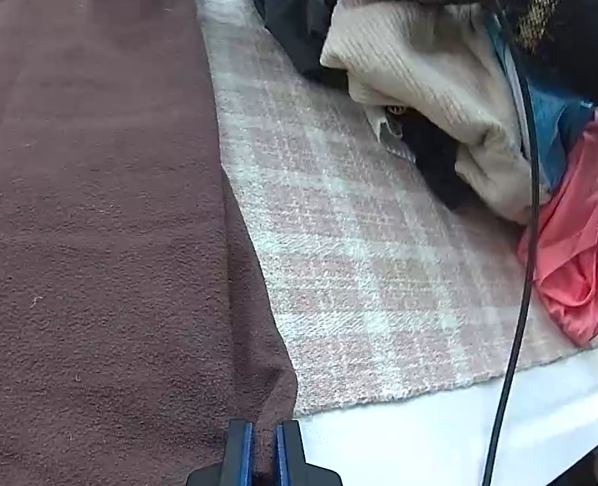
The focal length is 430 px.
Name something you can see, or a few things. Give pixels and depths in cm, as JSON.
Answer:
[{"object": "white round-edged worktop", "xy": [412, 461], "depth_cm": 16.0}, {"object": "brown fleece garment", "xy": [9, 211], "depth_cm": 12.9}, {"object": "pink-and-white checked woven cloth", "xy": [363, 239], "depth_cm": 21.2}]

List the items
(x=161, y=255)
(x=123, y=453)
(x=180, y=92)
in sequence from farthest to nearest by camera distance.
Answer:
(x=180, y=92) > (x=161, y=255) > (x=123, y=453)

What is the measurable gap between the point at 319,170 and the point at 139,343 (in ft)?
0.443

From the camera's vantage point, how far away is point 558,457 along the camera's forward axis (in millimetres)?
204

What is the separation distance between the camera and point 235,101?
227mm

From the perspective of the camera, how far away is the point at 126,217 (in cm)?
14.8

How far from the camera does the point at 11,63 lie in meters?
0.162

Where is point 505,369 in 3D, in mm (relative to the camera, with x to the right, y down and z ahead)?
(117, 66, 215)

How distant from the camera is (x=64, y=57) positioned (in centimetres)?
17.7

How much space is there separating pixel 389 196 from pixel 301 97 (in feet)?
0.267

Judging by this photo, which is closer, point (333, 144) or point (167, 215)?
point (167, 215)

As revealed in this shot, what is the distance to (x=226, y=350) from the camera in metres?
0.139

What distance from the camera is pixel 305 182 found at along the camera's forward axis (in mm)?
216

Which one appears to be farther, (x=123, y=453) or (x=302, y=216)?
(x=302, y=216)

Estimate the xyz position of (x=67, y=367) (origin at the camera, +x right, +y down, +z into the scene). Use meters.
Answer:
(-0.070, 0.036, 0.113)

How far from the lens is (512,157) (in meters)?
0.231

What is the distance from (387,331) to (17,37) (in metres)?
0.238

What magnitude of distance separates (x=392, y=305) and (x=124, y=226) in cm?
12.4
